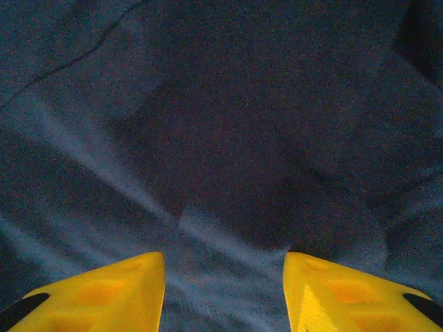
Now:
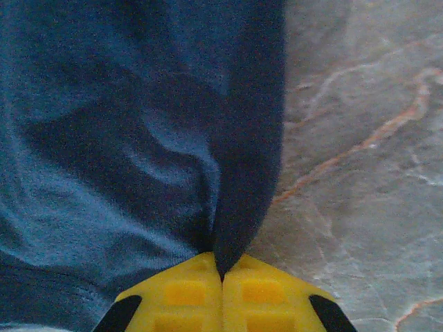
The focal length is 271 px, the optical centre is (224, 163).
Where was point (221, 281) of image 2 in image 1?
on the gripper
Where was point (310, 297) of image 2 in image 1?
on the gripper
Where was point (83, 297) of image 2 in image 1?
out of view
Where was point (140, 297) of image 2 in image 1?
on the gripper
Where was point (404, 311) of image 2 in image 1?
out of view
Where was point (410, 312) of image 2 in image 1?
out of view
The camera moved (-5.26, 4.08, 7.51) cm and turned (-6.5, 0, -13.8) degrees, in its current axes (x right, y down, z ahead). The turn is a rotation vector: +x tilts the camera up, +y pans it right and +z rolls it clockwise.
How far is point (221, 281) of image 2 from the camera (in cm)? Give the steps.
Same point in image 1: it moves with the camera, so can't triangulate
Depth by eye ≈ 7.1 cm
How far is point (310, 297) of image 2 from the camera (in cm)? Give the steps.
Same point in image 1: it moves with the camera, so can't triangulate
Depth by eye ≈ 6.2 cm
